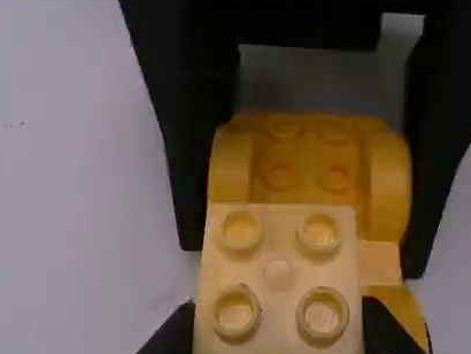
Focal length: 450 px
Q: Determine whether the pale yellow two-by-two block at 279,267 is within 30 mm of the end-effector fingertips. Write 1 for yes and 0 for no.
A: 1
